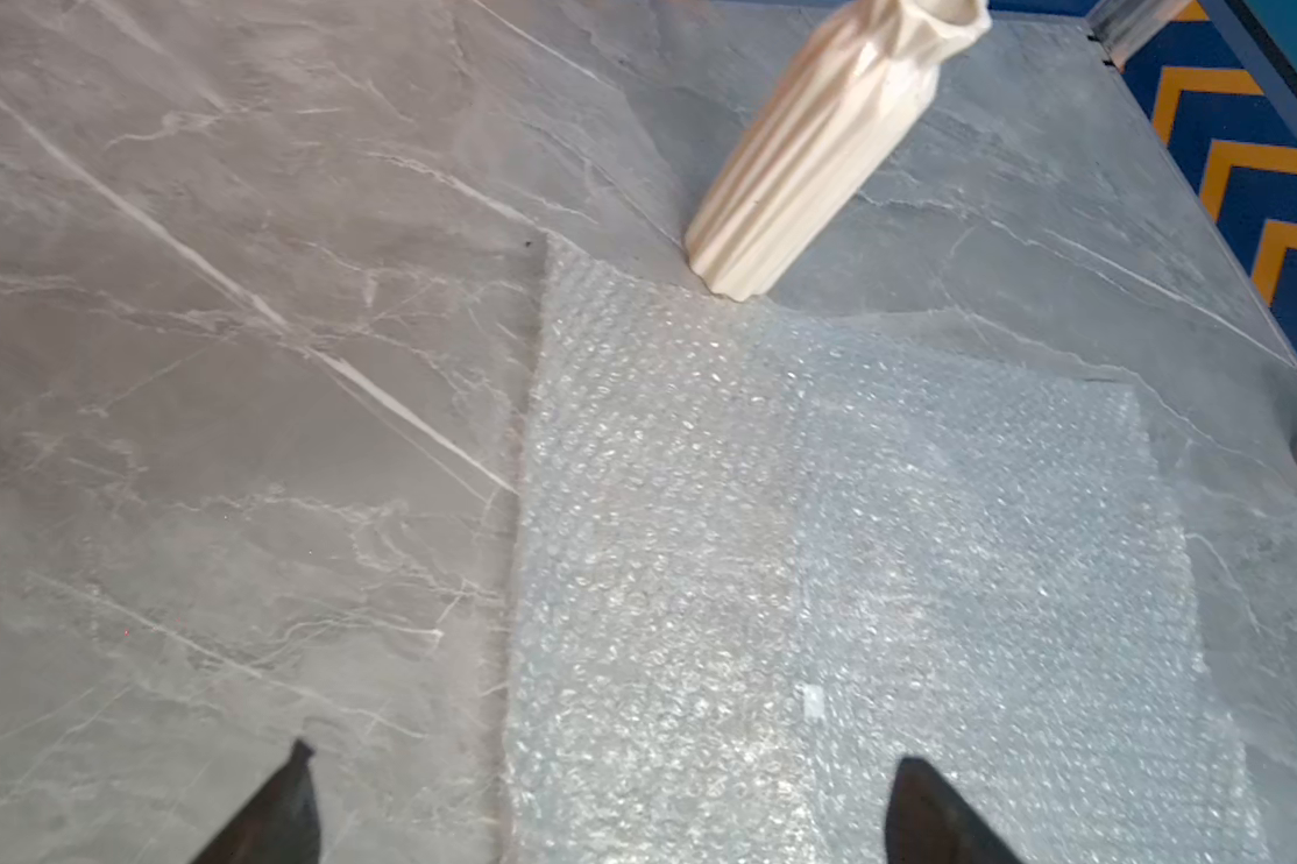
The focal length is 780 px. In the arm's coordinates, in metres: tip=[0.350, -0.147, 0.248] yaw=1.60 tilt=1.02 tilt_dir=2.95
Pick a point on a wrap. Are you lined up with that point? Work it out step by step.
Wrap: pixel (848, 616)
Spot straight below the gripper: (409, 827)
Gap right in the image ≈ 0.199 m
Gap up in the image ≈ 0.083 m
Image right, in the arm's axes = (cos(yaw), sin(yaw)) = (cos(1.60), sin(1.60)) = (-0.029, 1.000)
Image up, in the arm's axes = (-sin(yaw), cos(yaw)) = (-1.000, -0.029)
Move = gap right × image right + gap up × image up = 0.199 × (-0.029, 1.000) + 0.083 × (-1.000, -0.029) = (-0.089, 0.197) m
Target = tip + move = (0.350, -0.147) + (-0.089, 0.197) = (0.261, 0.050) m
Distance to move = √((-0.089)² + 0.197²) = 0.216 m
Lined up (within 0.02 m)? 0.216 ≥ 0.02, so no
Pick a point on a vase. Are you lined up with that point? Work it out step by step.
Vase: pixel (836, 122)
Spot straight below the gripper: (409, 827)
Gap right in the image ≈ 0.137 m
Gap up in the image ≈ 0.247 m
Image right, in the arm's axes = (cos(yaw), sin(yaw)) = (cos(1.60), sin(1.60)) = (-0.029, 1.000)
Image up, in the arm's axes = (-sin(yaw), cos(yaw)) = (-1.000, -0.029)
Move = gap right × image right + gap up × image up = 0.137 × (-0.029, 1.000) + 0.247 × (-1.000, -0.029) = (-0.251, 0.130) m
Target = tip + move = (0.350, -0.147) + (-0.251, 0.130) = (0.099, -0.017) m
Distance to move = √((-0.251)² + 0.130²) = 0.283 m
Lined up (within 0.02 m)? 0.283 ≥ 0.02, so no
